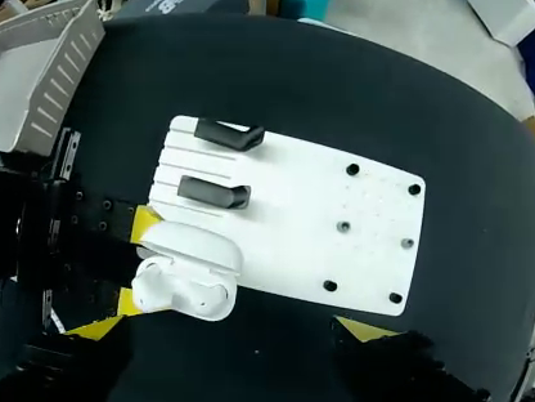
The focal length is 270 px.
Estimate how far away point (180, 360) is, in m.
0.27
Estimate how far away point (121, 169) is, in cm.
29.0
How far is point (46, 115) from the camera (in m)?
0.27
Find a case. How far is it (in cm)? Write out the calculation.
Location: (188, 276)
Endpoints: (140, 264), (236, 280)
Apparent size = √((236 - 140)² + (280 - 264)²) = 97 px
Actual size ≈ 4.6 cm
Depth = focal length · actual size / apparent size = 270 · 4.6 / 97 = 12.8 cm
